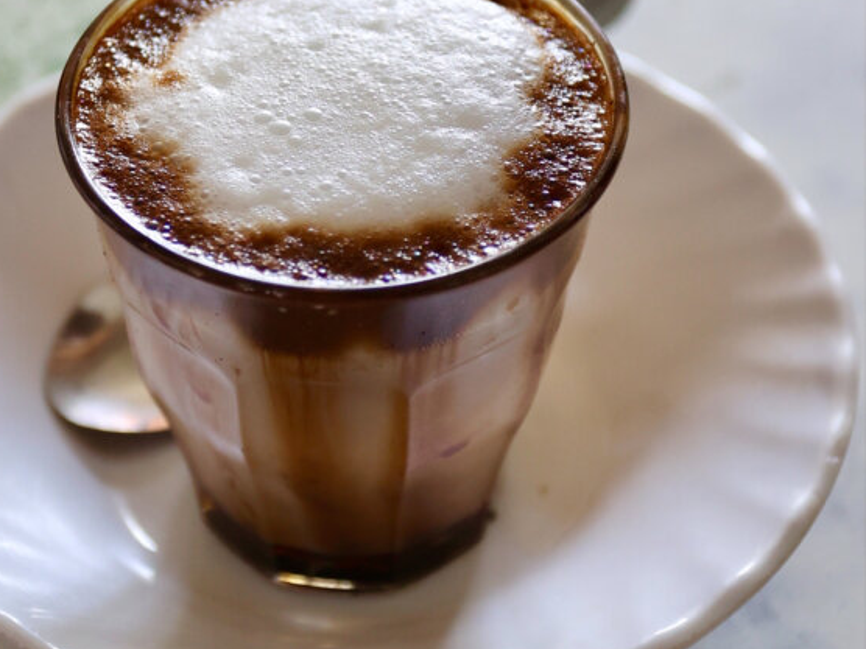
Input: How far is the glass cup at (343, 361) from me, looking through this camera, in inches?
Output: approximately 10.8 in
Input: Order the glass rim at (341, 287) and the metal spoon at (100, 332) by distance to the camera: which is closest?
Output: the glass rim
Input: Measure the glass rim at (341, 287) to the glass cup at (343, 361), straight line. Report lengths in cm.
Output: approximately 1.3 cm
